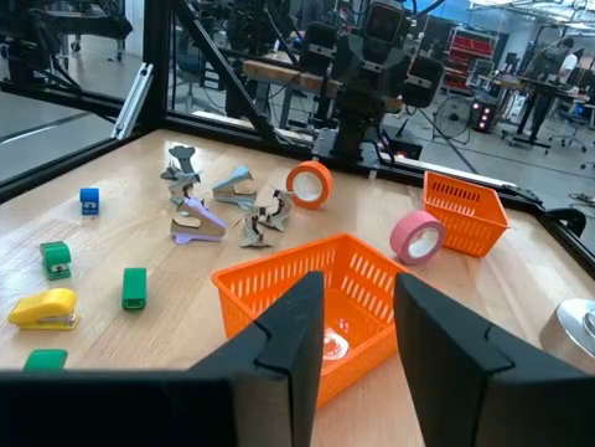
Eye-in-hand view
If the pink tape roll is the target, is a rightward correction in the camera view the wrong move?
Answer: No
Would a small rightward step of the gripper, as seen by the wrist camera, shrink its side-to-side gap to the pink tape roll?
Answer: Yes
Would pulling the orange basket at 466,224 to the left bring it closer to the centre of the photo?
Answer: Yes
